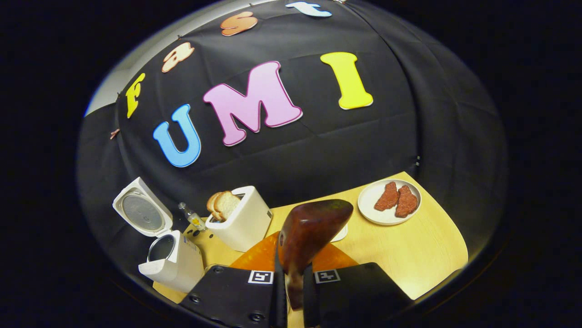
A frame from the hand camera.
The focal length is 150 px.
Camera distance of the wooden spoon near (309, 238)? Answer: ~61 mm
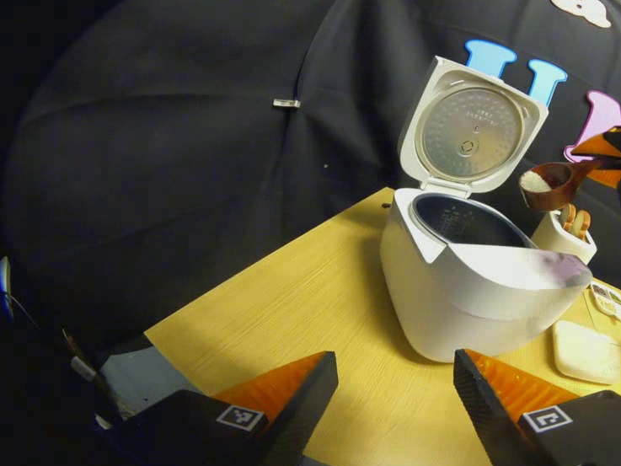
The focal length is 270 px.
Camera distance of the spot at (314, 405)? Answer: ~107 mm
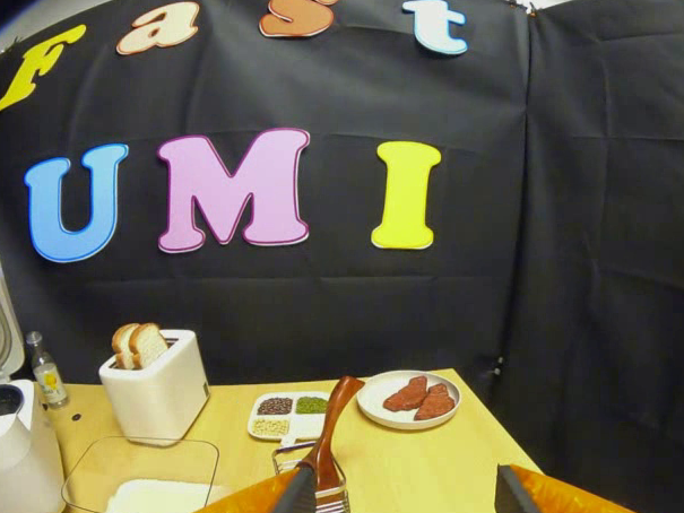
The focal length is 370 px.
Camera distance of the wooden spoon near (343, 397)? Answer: ~393 mm
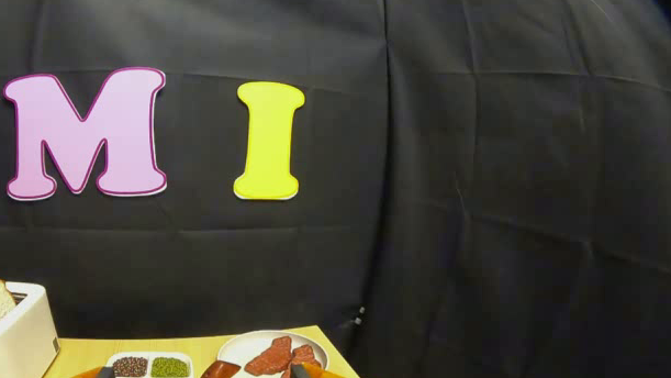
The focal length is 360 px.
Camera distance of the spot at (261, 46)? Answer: ~781 mm
